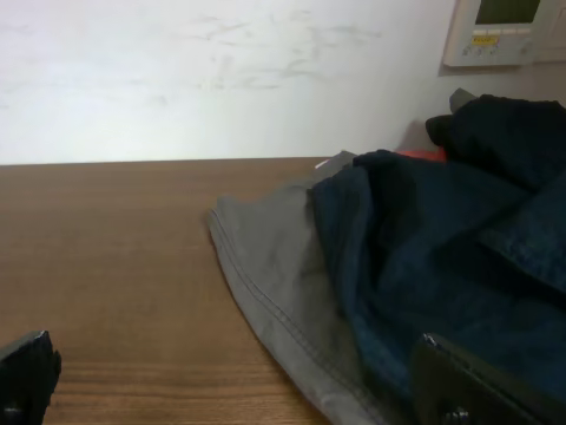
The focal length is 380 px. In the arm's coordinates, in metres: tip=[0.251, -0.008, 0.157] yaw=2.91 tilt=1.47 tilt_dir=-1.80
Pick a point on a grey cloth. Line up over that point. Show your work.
Grey cloth: pixel (263, 231)
Spot straight below the gripper: below the picture
Error right in the picture ≈ 0.029 m
Error up in the picture ≈ 0.290 m
Picture right, in the arm's axes = (cos(yaw), sin(yaw)) = (cos(2.91), sin(2.91)) = (-0.973, 0.230)
Picture up, in the arm's axes = (-sin(yaw), cos(yaw)) = (-0.230, -0.973)
Move = error right × picture right + error up × picture up = 0.029 × (-0.973, 0.230) + 0.290 × (-0.230, -0.973) = (-0.095, -0.275) m
Goal = tip + move = (0.251, -0.008) + (-0.095, -0.275) = (0.156, -0.283) m
Length of the move = √((-0.095)² + (-0.275)²) = 0.291 m
Lined up already (within 0.02 m)? 0.291 ≥ 0.02, so no
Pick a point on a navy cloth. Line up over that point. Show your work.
Navy cloth: pixel (467, 240)
Spot straight below the gripper: below the picture
Error right in the picture ≈ 0.207 m
Error up in the picture ≈ 0.219 m
Picture right, in the arm's axes = (cos(yaw), sin(yaw)) = (cos(2.91), sin(2.91)) = (-0.973, 0.230)
Picture up, in the arm's axes = (-sin(yaw), cos(yaw)) = (-0.230, -0.973)
Move = error right × picture right + error up × picture up = 0.207 × (-0.973, 0.230) + 0.219 × (-0.230, -0.973) = (-0.252, -0.165) m
Goal = tip + move = (0.251, -0.008) + (-0.252, -0.165) = (-0.001, -0.173) m
Length of the move = √((-0.252)² + (-0.165)²) = 0.301 m
Lined up already (within 0.02 m)? 0.301 ≥ 0.02, so no
